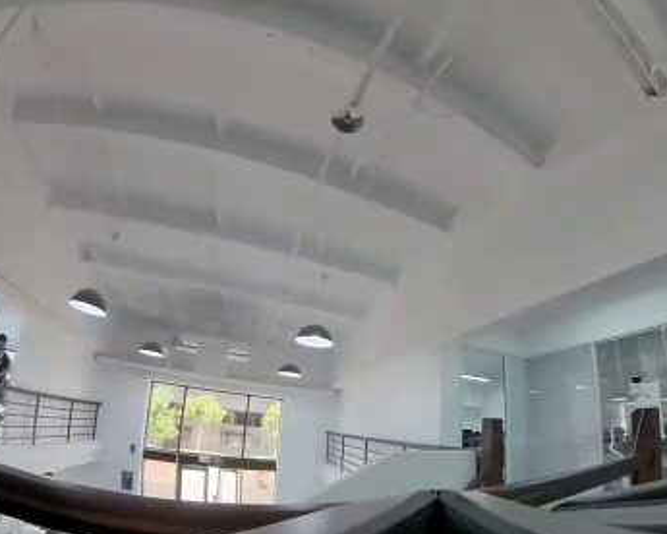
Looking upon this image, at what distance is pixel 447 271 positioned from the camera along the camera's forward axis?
339.9 centimetres

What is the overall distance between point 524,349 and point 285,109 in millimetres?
4079

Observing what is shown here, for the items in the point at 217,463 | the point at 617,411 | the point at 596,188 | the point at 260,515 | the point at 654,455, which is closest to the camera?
the point at 260,515

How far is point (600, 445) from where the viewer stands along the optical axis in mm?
2049

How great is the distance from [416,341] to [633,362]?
2821 mm

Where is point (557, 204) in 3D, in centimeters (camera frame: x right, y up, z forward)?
(180.4, 65.4, 203.9)

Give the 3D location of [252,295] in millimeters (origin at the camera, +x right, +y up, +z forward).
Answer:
(-1389, -443, 5217)

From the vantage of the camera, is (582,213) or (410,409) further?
(410,409)

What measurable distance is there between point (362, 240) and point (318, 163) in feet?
4.345

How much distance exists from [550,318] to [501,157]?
5.430 ft

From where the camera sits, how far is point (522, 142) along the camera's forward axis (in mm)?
2254

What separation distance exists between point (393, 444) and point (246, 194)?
147.31 inches

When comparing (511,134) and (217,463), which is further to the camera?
(217,463)

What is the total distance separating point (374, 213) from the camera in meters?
3.754

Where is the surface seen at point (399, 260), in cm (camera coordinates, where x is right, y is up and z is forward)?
(99.1, 12.6, 452.3)

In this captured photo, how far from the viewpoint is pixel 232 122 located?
3.107 meters

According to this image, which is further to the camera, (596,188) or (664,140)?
(596,188)

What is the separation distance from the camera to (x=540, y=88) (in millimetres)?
1883

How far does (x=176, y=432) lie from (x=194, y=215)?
4.463m

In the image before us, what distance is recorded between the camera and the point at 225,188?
12.710 ft

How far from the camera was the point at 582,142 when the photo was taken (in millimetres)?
1930

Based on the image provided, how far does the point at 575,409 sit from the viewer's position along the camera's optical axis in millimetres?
2583

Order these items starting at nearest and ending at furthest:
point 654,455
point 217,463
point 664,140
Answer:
point 654,455, point 664,140, point 217,463
